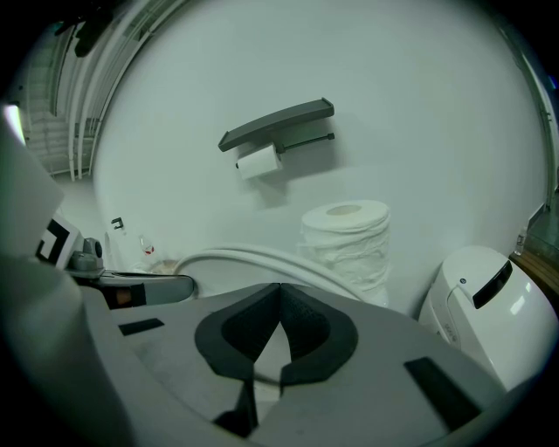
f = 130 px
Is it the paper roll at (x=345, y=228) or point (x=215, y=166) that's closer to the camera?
The paper roll at (x=345, y=228)
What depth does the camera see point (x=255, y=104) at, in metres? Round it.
0.31m
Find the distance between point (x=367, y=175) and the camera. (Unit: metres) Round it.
0.31m
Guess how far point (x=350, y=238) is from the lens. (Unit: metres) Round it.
0.11m
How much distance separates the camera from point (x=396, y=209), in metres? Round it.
0.31m
